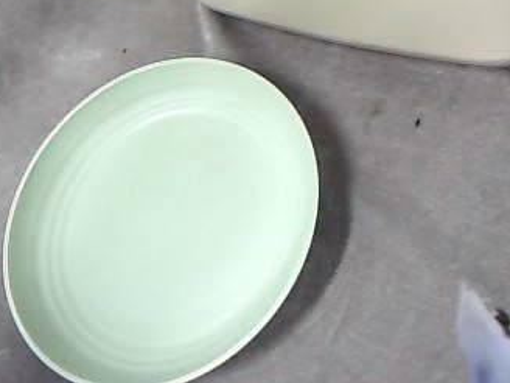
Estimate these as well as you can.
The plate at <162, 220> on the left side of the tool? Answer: Yes
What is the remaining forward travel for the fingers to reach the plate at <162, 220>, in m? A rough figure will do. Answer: 0.26
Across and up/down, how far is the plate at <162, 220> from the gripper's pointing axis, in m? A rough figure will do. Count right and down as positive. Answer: (-0.04, 0.10)
